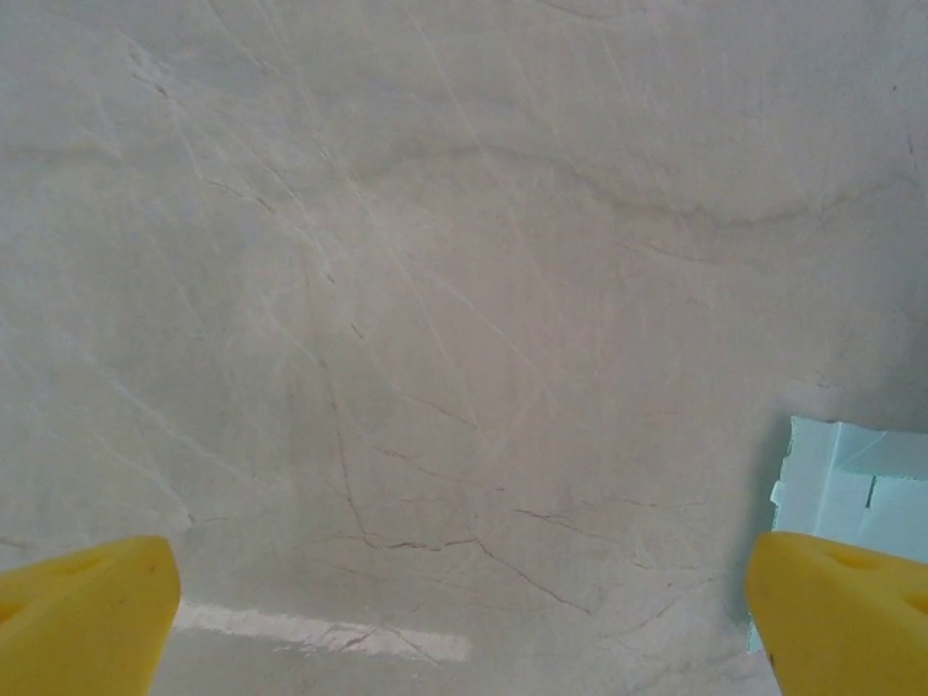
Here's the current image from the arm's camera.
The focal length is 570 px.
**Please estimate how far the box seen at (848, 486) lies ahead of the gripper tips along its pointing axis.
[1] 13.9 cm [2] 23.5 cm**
[1] 13.9 cm

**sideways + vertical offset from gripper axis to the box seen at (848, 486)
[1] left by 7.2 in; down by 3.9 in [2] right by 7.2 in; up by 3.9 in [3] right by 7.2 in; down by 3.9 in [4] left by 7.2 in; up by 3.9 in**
[3] right by 7.2 in; down by 3.9 in

